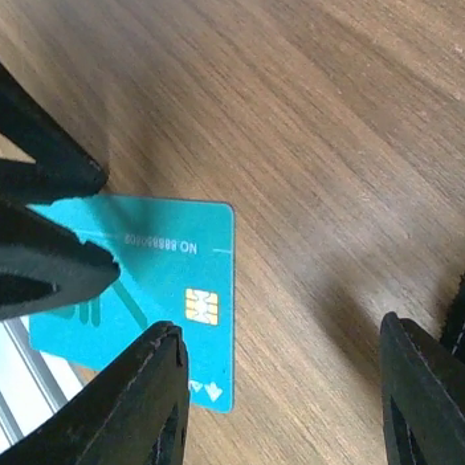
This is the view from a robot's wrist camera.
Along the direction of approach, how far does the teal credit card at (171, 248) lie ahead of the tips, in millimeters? 46 millimeters
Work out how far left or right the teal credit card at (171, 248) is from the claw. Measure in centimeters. left by 3.0 centimeters
